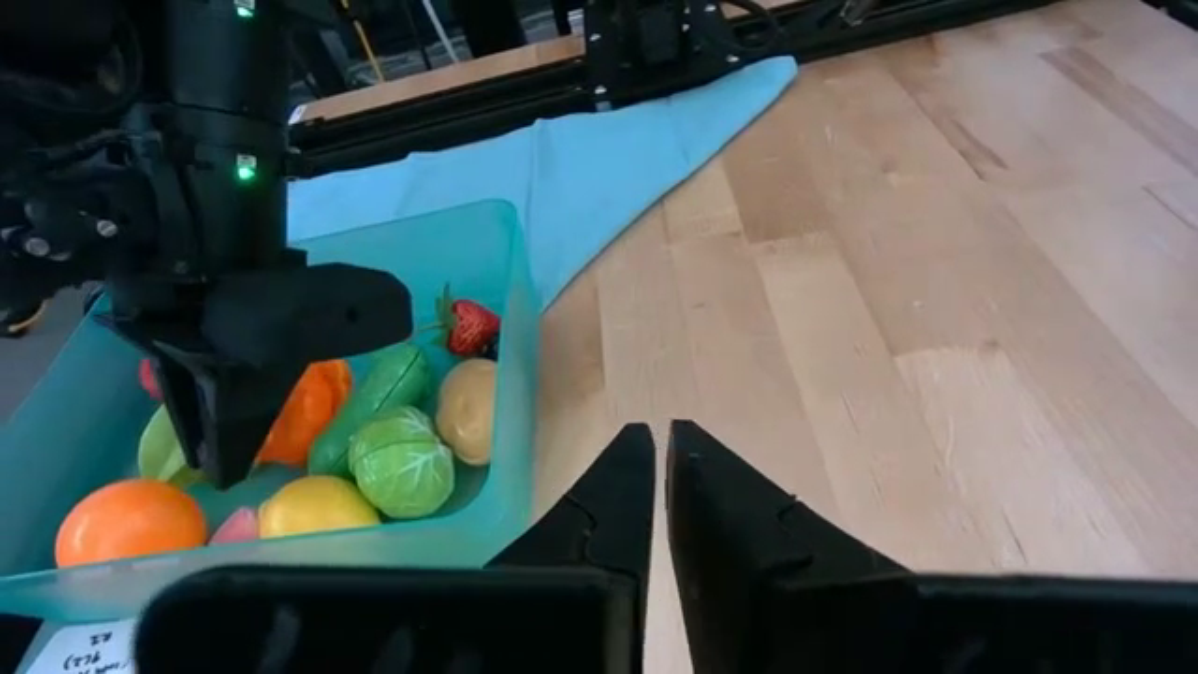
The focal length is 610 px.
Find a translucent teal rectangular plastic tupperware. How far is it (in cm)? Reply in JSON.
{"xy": [68, 437], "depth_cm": 31.1}
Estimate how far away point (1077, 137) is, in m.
0.36
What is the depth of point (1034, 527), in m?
0.23
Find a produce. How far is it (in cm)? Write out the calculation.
Position in the image: (401, 459)
Edges: (361, 491), (440, 441)
Span in the image = sqrt((440 - 361)^2 + (491 - 441)^2) = 93 px
Real span ≈ 3.8 cm
Distance from the camera = focal length * real span / span in the image = 610 * 3.8 / 93 = 24.9 cm
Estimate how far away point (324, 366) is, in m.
0.30
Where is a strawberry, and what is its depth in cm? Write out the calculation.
Position in the image: (468, 319)
Edges: (449, 351), (476, 302)
Span in the image = sqrt((476 - 449)^2 + (351 - 302)^2) = 56 px
Real span ≈ 3.0 cm
Distance from the camera = focal length * real span / span in the image = 610 * 3.0 / 56 = 32.7 cm
